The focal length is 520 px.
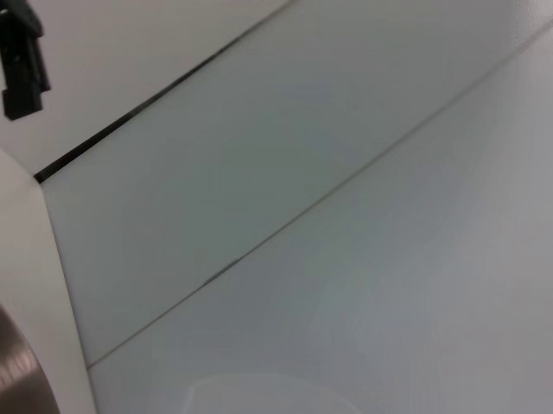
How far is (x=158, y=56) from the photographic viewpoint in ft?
2.713

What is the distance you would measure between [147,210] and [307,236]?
253mm

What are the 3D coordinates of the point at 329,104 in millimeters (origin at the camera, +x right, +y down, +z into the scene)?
(62, -135, 682)

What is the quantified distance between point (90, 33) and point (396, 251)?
0.551 m

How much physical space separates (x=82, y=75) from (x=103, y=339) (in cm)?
41.2

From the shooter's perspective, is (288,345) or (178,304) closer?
(288,345)

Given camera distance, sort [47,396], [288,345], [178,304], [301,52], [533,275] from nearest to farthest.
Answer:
[47,396], [533,275], [288,345], [178,304], [301,52]

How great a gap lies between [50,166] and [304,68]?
17.32 inches

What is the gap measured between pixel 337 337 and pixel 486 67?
14.02 inches

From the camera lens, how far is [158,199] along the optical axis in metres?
0.713

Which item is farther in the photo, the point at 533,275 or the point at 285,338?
the point at 285,338

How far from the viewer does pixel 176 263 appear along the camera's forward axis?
2.051 feet

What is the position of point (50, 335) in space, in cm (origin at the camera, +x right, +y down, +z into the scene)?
(-24.2, 13.4, 55.2)

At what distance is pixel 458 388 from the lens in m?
0.416

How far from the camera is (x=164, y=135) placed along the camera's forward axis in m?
0.796

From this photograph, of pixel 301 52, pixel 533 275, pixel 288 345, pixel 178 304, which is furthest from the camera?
pixel 301 52

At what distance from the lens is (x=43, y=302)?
0.589 metres

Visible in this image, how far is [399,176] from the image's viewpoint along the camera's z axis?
0.565 meters

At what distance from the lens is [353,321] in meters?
0.487

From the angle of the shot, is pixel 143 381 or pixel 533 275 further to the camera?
pixel 143 381

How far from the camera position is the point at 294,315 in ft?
1.695

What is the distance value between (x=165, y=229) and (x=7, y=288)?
195 millimetres

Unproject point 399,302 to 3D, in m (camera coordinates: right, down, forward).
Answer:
(0.107, 0.086, 0.479)
